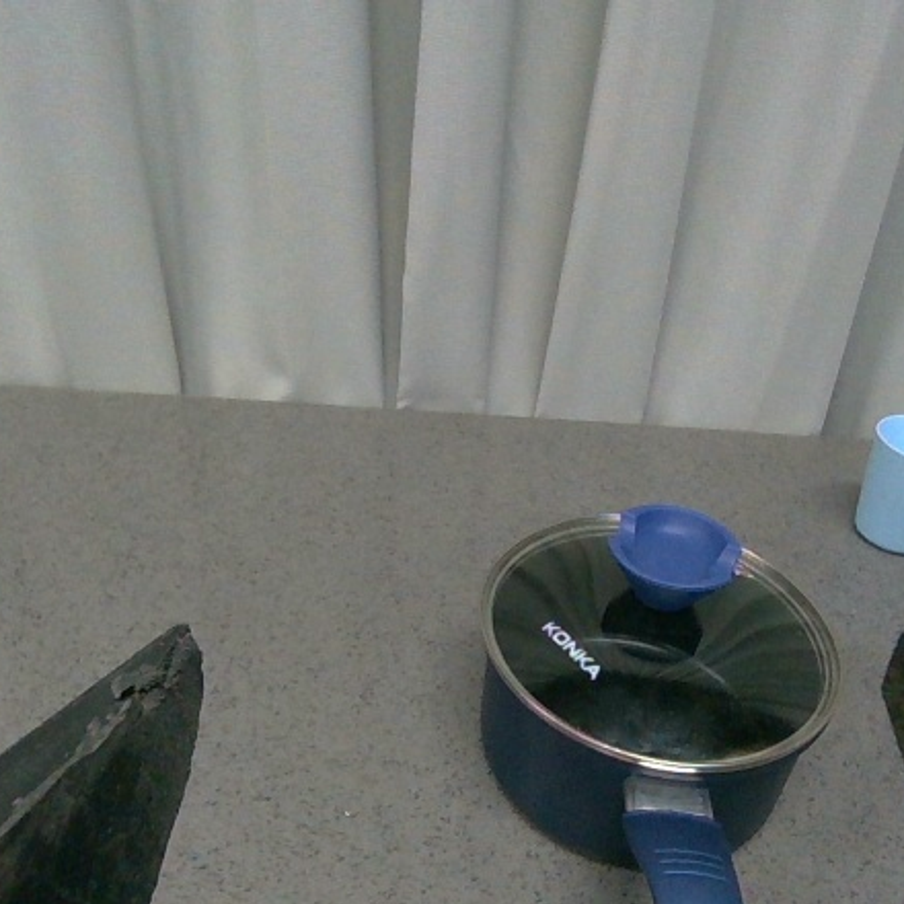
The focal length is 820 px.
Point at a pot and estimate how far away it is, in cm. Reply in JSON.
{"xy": [642, 761], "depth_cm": 32.0}
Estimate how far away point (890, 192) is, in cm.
65.0
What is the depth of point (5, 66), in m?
0.588
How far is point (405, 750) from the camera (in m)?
0.422
